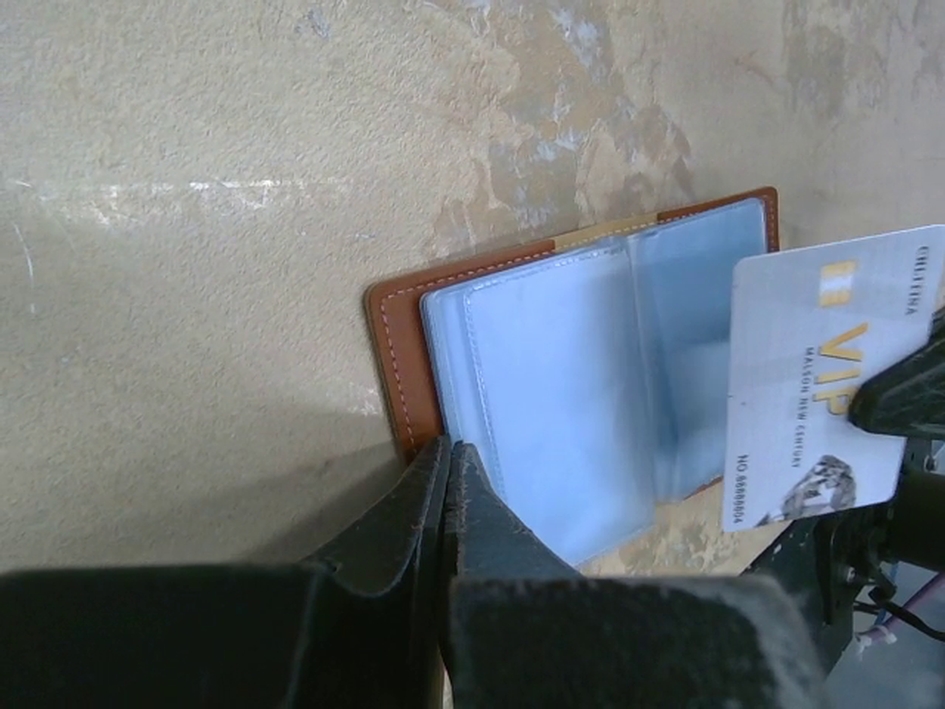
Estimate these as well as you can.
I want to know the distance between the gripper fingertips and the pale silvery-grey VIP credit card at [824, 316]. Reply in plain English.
My estimate: 0.102 meters.
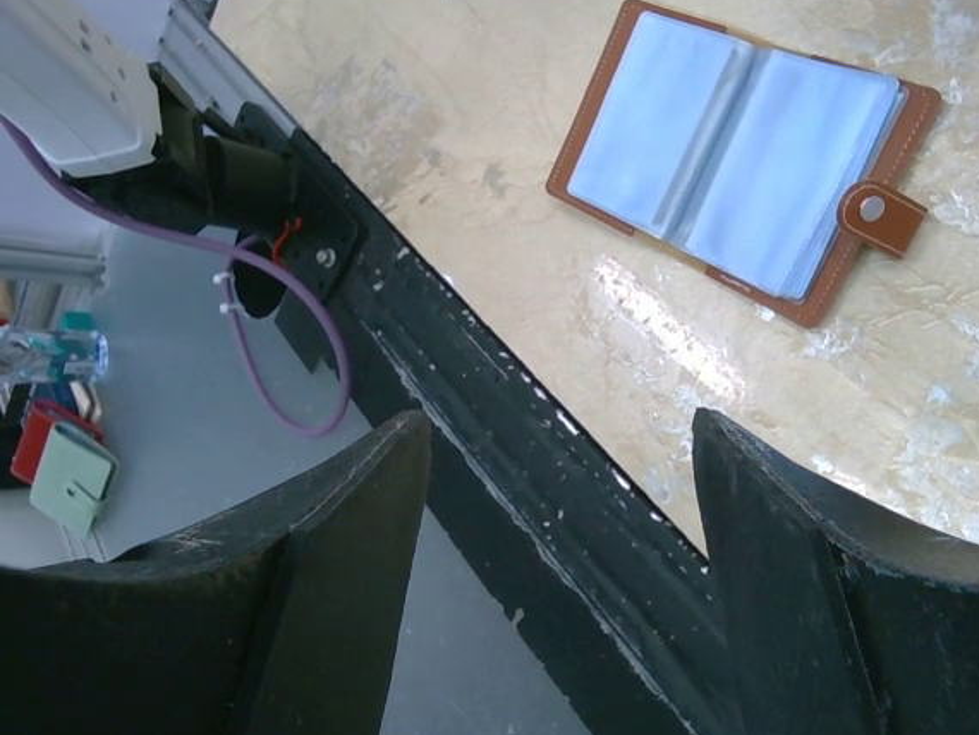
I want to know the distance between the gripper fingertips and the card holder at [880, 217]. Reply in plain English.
My estimate: 0.167 meters.
